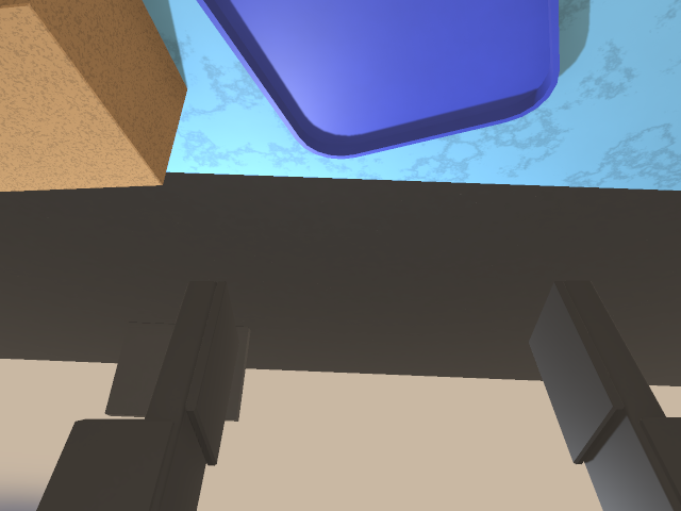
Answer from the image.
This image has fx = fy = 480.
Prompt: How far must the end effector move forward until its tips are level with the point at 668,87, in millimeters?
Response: about 283 millimeters

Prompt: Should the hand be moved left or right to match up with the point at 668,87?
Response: right

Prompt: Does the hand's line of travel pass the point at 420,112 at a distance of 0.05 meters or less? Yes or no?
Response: no

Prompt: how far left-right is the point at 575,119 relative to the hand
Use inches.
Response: right by 7.4 inches

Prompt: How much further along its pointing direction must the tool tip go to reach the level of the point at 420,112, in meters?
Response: about 0.298 meters

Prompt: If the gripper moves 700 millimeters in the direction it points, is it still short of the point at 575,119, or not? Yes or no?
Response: no

